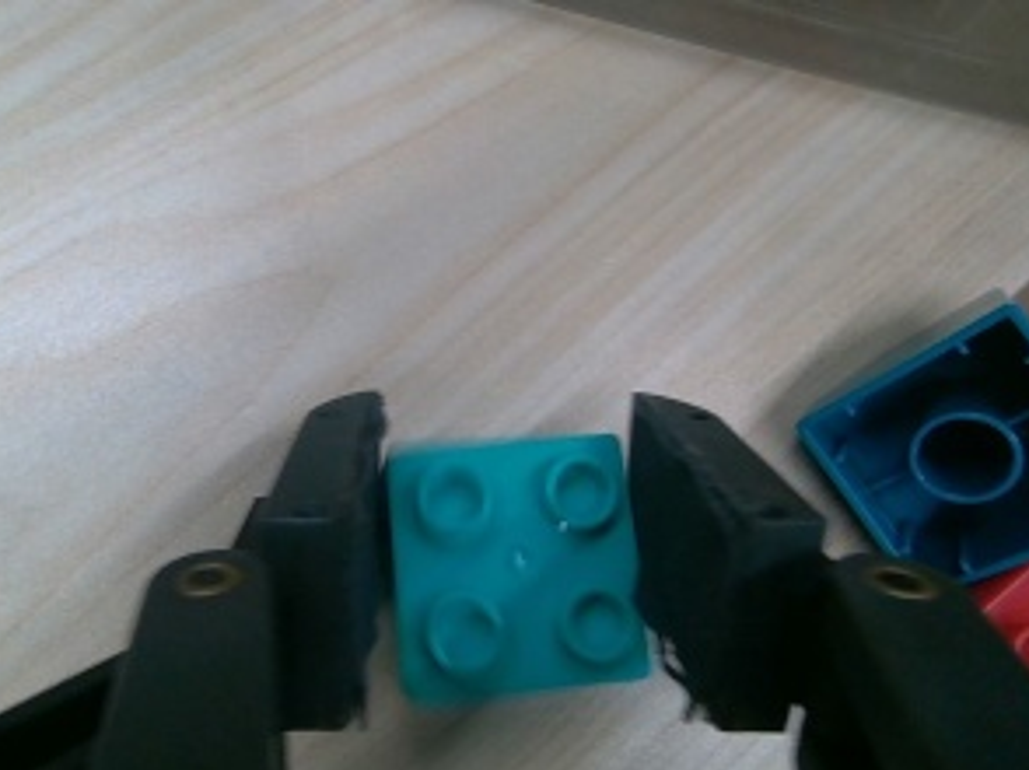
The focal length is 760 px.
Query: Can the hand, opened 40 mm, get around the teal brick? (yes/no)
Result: yes
